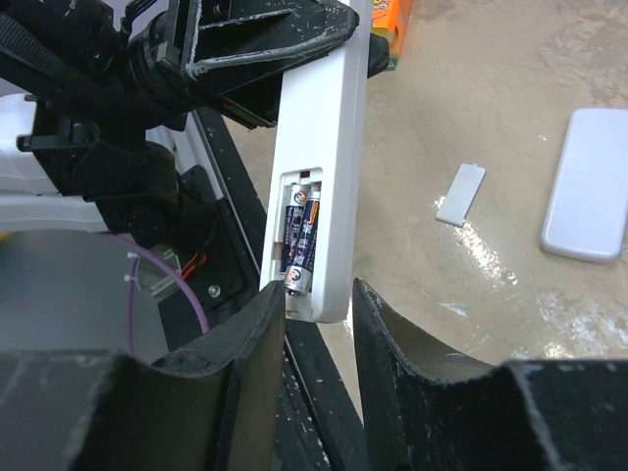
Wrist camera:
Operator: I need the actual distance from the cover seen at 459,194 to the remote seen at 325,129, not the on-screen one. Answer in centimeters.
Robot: 24 cm
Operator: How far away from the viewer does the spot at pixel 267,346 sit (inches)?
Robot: 4 in
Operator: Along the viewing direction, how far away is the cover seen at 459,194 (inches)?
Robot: 14 in
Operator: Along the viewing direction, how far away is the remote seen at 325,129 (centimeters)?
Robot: 16 cm
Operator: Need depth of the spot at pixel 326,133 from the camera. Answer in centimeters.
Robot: 16 cm
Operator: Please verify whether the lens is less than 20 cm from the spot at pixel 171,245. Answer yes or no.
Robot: No
